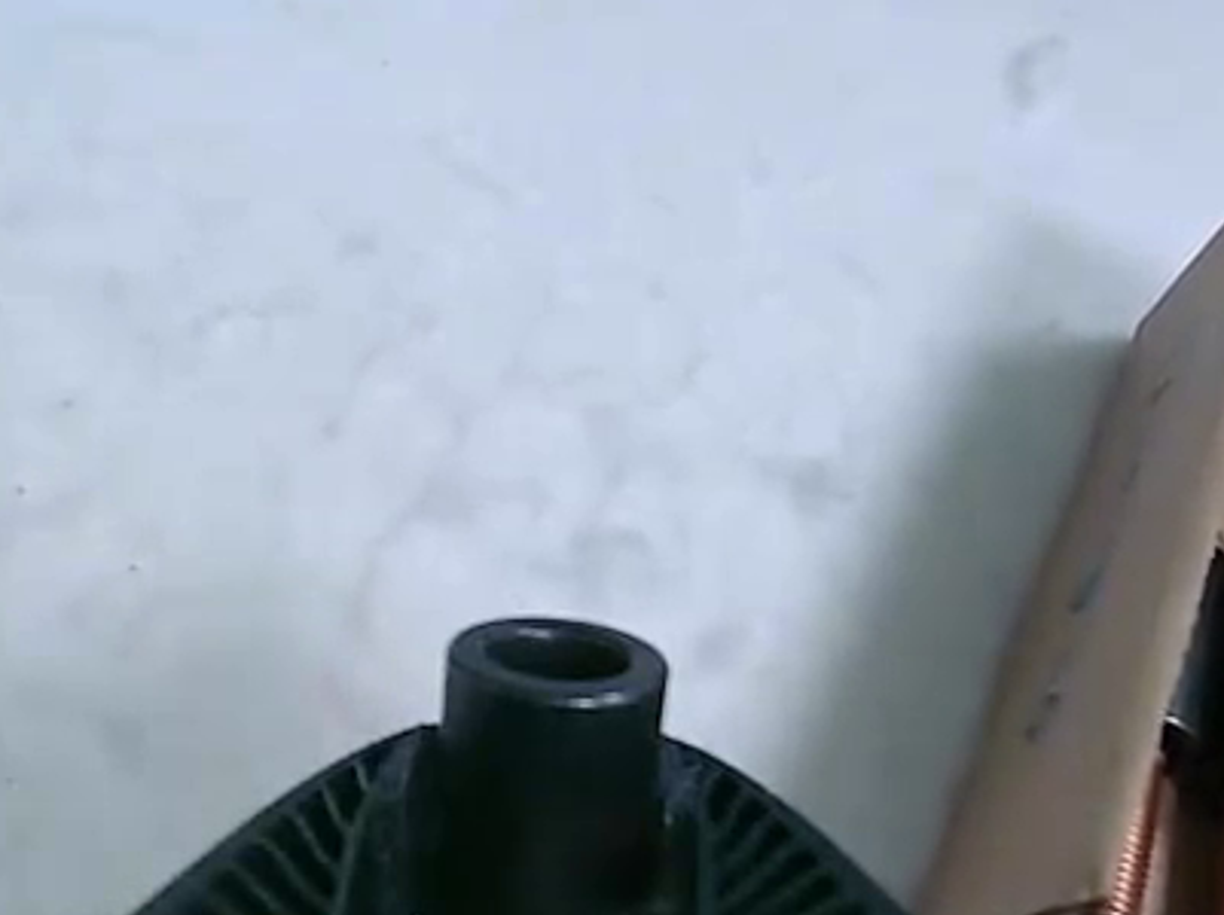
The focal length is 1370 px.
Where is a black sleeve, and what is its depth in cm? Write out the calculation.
Position in the image: (544, 837)
Opposite edges: (438, 835), (656, 859)
Apparent size = sqrt((656 - 438)^2 + (859 - 835)^2) = 219 px
Actual size ≈ 2.0 cm
Distance from the camera = focal length * actual size / apparent size = 1370 * 2.0 / 219 = 12.5 cm
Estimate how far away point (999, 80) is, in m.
0.30
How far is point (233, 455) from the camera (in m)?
0.21
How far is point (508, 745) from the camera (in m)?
0.12
